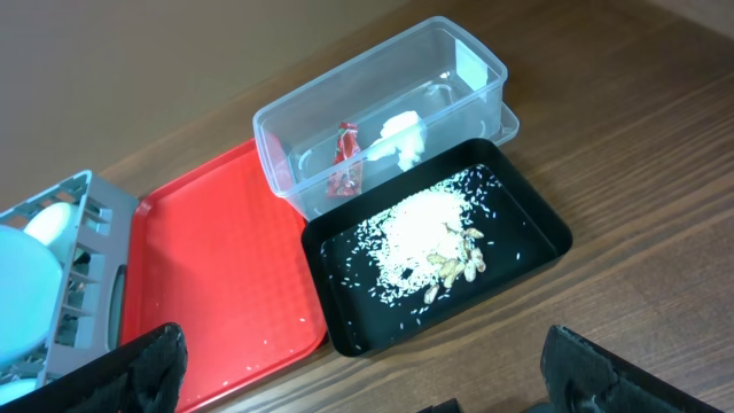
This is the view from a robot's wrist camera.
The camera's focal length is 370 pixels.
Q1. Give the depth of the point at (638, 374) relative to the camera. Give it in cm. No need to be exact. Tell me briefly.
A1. Looks like 7 cm.

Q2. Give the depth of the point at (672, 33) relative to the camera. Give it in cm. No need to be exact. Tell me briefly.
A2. Looks like 50 cm.

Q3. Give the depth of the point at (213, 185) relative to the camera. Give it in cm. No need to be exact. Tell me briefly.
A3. Looks like 64 cm.

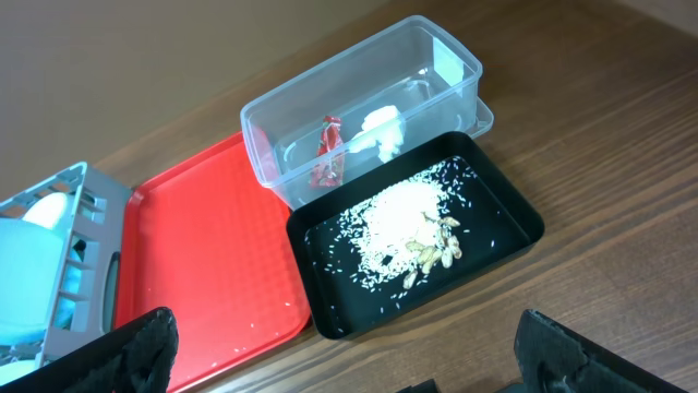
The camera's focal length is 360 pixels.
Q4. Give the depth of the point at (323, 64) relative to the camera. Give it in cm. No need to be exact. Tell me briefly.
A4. Looks like 53 cm.

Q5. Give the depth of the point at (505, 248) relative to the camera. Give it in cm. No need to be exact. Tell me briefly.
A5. Looks like 40 cm.

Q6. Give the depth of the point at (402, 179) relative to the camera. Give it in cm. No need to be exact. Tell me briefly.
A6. Looks like 49 cm.

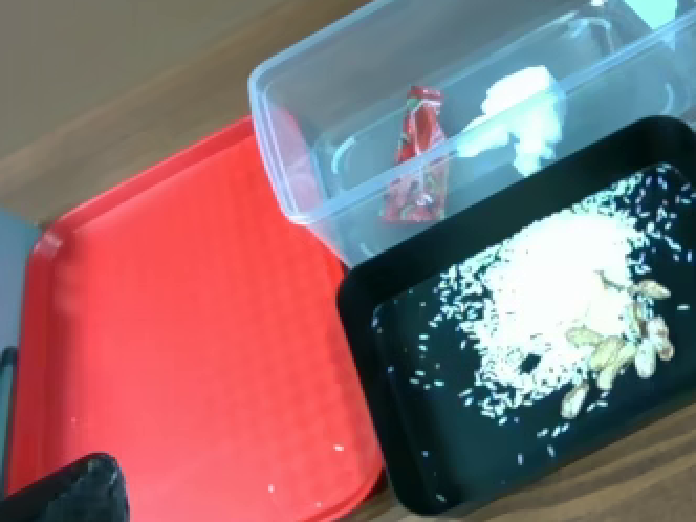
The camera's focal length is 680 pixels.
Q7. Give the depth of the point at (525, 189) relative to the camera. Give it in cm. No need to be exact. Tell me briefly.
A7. Looks like 46 cm.

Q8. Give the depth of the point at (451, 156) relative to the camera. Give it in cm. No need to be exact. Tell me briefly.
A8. Looks like 43 cm.

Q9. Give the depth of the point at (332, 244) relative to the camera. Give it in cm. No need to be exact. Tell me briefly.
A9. Looks like 48 cm.

